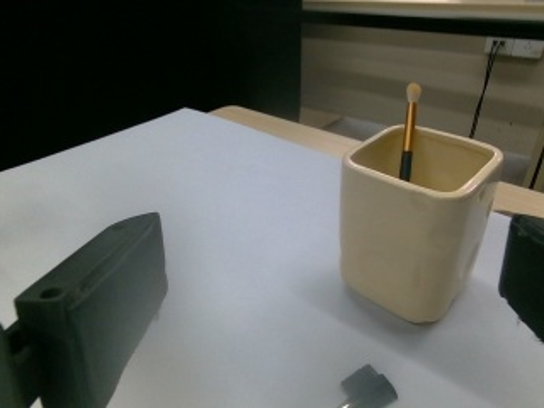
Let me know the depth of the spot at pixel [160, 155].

The camera is 517 mm from the spot at pixel [160, 155].

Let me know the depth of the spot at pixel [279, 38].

The camera is 1349 mm from the spot at pixel [279, 38].

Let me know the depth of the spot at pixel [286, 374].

The camera is 231 mm from the spot at pixel [286, 374].

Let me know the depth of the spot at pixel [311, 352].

The camera is 242 mm from the spot at pixel [311, 352].

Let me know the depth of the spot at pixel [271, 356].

The camera is 244 mm from the spot at pixel [271, 356].

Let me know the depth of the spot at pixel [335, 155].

The camera is 523 mm from the spot at pixel [335, 155].

